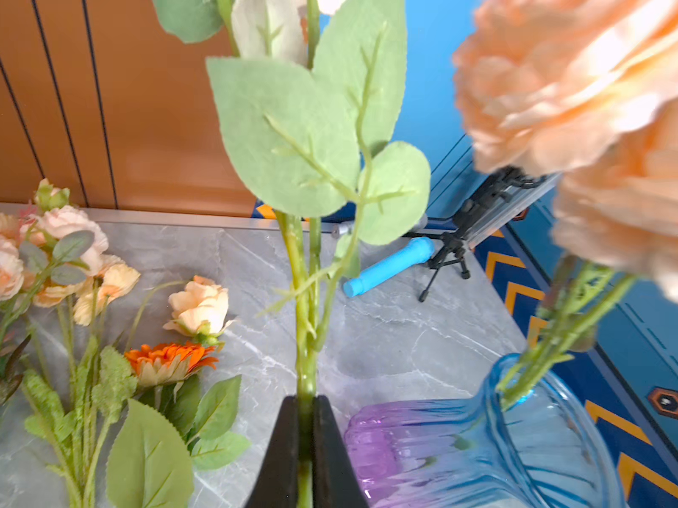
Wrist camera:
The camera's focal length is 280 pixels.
What's the distance to the surface at 532,235 from the camera position? Answer in centimetres. Number only.
70.3
What's the distance to the surface at 383,66 from the camera position? Answer in centimetres. Number only.
8.2
What's the distance to the surface at 515,136 from the camera position? Answer in centimetres. Number only.
10.5
